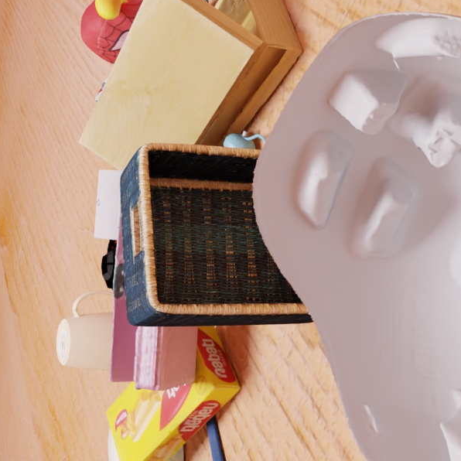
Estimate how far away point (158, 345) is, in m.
0.726
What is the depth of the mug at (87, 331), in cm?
100.0
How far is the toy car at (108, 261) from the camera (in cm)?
112.6
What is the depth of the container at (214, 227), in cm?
61.9
